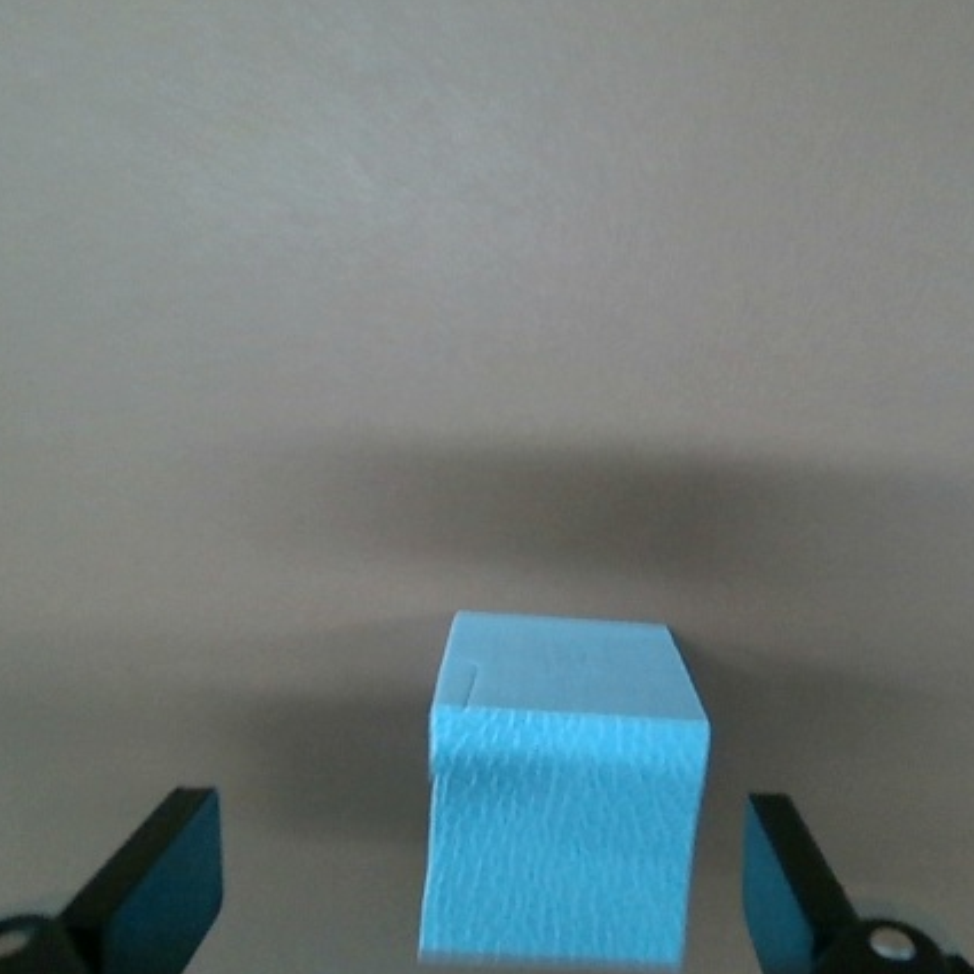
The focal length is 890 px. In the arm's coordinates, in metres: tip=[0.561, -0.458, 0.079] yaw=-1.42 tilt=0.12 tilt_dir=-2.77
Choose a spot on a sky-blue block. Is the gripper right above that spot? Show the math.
Sky-blue block: pixel (564, 796)
Where the gripper would land: (488, 763)
Offset right in the image: about 0.016 m
Offset up in the image: about -0.007 m
Image right, in the arm's axes = (cos(yaw), sin(yaw)) = (cos(-1.42), sin(-1.42)) = (0.150, -0.989)
Image up, in the arm's axes = (-sin(yaw), cos(yaw)) = (0.989, 0.150)
Move = offset right * image right + offset up * image up = 0.016 * (0.150, -0.989) + (-0.007) * (0.989, 0.150) = (-0.005, -0.017) m
Goal = tip + move = (0.561, -0.458) + (-0.005, -0.017) = (0.556, -0.475) m
Distance to move = sqrt((-0.005)^2 + (-0.017)^2) = 0.018 m
Lined up (within 0.02 m)? 0.018 < 0.02, so yes
